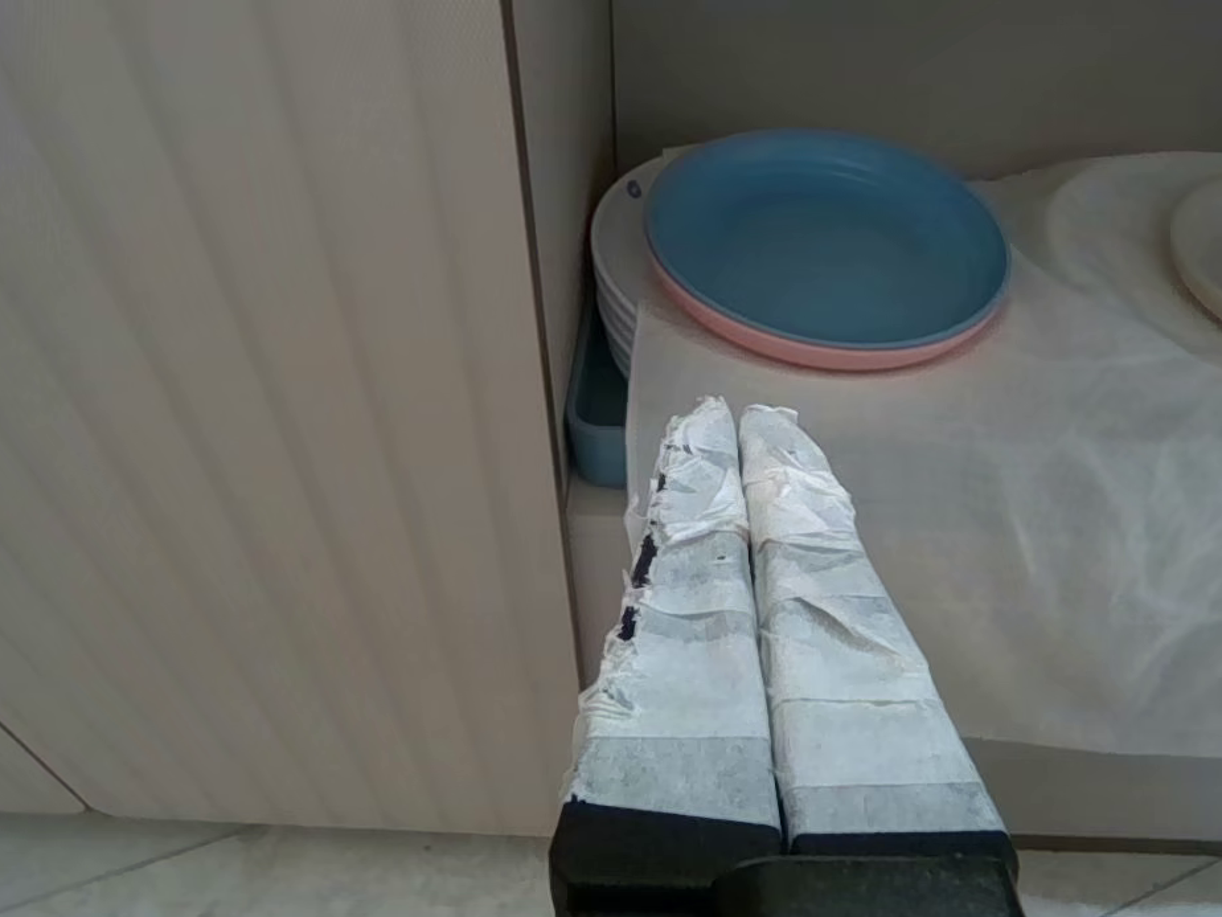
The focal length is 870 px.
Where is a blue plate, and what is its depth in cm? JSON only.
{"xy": [817, 233], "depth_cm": 48.2}
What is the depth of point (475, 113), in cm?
26.4
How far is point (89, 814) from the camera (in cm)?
64.8
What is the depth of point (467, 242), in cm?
29.5
